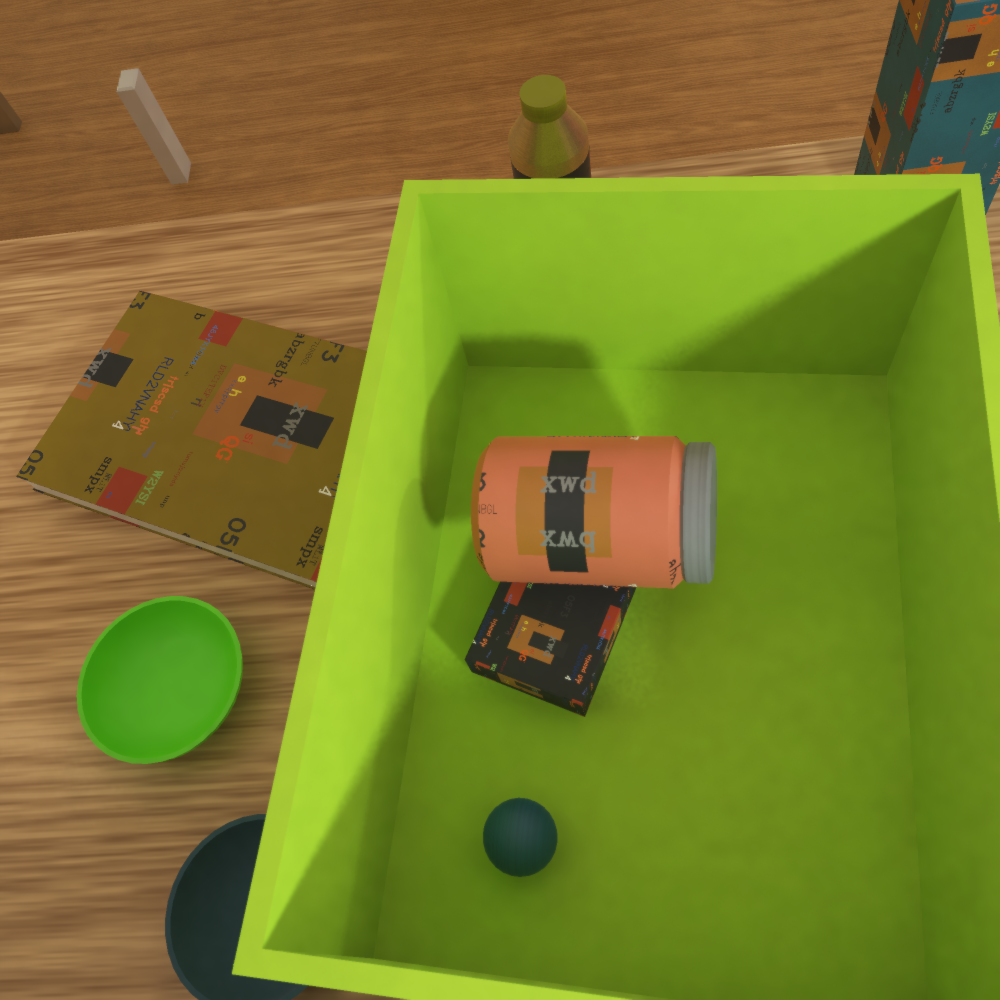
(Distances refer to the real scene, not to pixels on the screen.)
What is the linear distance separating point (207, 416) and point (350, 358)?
10.7 centimetres

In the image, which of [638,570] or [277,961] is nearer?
[277,961]

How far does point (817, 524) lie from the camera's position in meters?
0.588

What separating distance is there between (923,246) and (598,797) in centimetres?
35.0

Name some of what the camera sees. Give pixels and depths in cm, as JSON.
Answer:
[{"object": "book", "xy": [208, 434], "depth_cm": 65.8}, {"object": "jar", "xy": [596, 510], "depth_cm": 48.4}]

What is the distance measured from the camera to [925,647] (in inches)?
19.82

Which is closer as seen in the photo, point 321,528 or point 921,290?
point 921,290

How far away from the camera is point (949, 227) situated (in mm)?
496

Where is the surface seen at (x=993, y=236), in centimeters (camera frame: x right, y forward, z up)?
(34.4, 66.8, 18.4)

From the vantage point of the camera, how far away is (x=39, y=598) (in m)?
0.642

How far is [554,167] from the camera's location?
25.29 inches

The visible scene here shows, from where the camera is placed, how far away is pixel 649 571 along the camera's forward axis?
1.608ft

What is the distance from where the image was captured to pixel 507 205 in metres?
0.528

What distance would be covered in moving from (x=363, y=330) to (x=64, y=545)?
10.14 inches

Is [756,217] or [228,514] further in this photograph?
[228,514]

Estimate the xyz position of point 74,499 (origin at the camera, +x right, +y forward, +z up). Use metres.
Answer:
(-0.295, 0.664, 0.000)

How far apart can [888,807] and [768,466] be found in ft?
0.699

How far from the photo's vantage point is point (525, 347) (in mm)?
648
